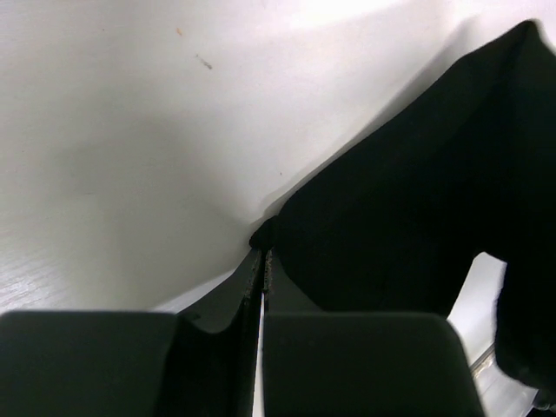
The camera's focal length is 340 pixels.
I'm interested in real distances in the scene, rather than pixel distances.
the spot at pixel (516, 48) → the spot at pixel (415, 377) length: 20.3 cm
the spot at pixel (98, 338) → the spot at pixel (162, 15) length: 9.8 cm
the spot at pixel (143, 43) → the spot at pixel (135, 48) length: 0.3 cm
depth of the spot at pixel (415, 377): 3.0 cm
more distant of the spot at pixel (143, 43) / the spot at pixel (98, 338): the spot at pixel (143, 43)
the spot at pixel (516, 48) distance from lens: 17.1 cm
